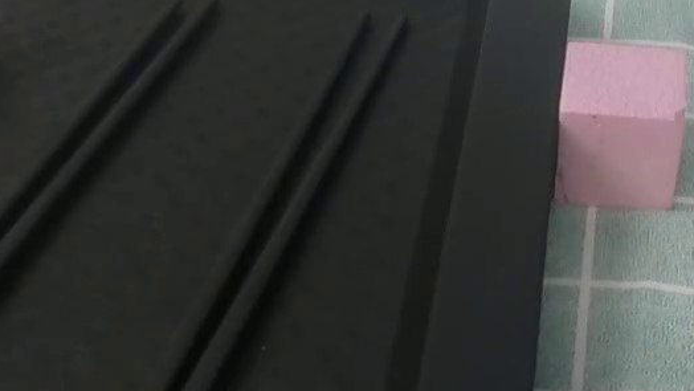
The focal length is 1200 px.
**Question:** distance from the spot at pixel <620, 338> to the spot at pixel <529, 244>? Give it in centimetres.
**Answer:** It comes to 4.2cm.

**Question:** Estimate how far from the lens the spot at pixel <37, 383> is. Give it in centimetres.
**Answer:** I'd say 32.1cm.

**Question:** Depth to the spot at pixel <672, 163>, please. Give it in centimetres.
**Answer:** 34.2cm, roughly.

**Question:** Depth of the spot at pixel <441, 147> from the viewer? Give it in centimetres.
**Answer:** That's 38.0cm.

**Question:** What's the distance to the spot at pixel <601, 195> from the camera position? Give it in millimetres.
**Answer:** 355mm, roughly.

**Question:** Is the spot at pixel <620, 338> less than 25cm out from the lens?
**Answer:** No.

